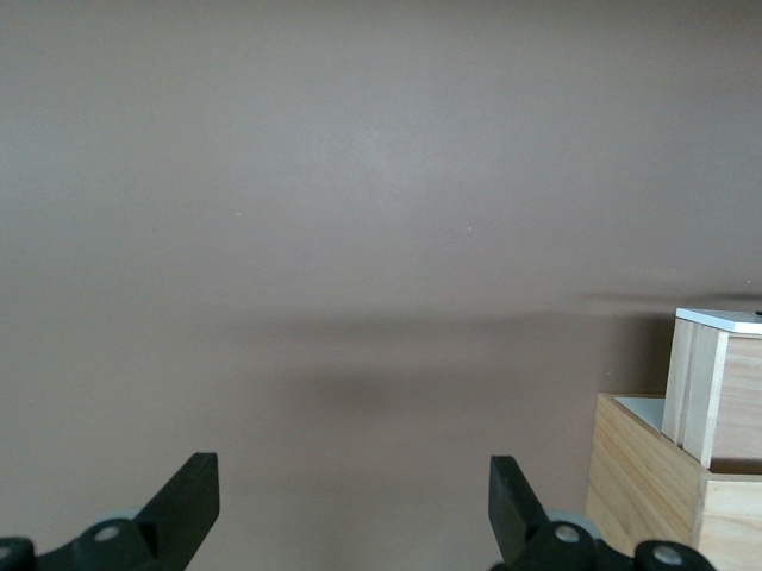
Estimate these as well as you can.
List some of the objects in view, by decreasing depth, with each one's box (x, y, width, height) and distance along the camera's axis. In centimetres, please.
light wooden box: [586, 394, 176, 177]; 47.6 cm
light wooden box: [662, 308, 100, 160]; 40.3 cm

